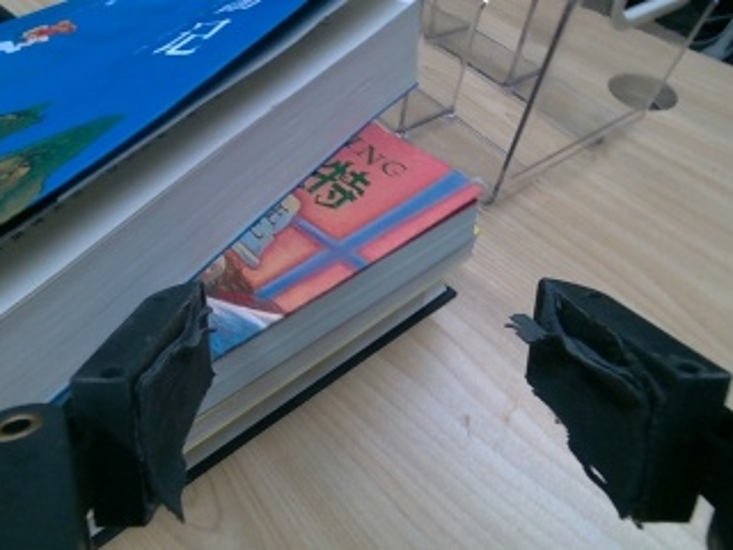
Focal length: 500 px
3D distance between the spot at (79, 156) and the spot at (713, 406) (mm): 133
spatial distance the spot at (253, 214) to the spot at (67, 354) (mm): 75
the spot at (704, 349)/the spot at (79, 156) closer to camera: spot at (79, 156)
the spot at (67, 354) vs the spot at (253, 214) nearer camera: spot at (67, 354)
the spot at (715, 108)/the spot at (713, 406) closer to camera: spot at (713, 406)
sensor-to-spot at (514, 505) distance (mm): 197
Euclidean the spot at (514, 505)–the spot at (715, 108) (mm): 330
